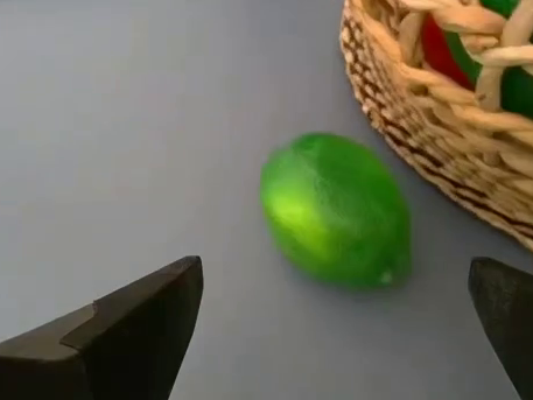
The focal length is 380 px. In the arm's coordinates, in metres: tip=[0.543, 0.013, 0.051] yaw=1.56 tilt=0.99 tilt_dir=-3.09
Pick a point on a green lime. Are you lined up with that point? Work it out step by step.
Green lime: pixel (335, 210)
Where the gripper would land, going straight down: (337, 331)
Offset right in the image ≈ 0.002 m
Offset up in the image ≈ 0.025 m
Image right, in the arm's axes = (cos(yaw), sin(yaw)) = (cos(1.56), sin(1.56)) = (0.011, 1.000)
Image up, in the arm's axes = (-sin(yaw), cos(yaw)) = (-1.000, 0.011)
Move = offset right * image right + offset up * image up = 0.002 * (0.011, 1.000) + 0.025 * (-1.000, 0.011) = (-0.025, 0.002) m
Goal = tip + move = (0.543, 0.013) + (-0.025, 0.002) = (0.518, 0.015) m
Length of the move = sqrt((-0.025)^2 + 0.002^2) = 0.025 m
Lined up (within 0.02 m)? 0.025 >= 0.02, so no
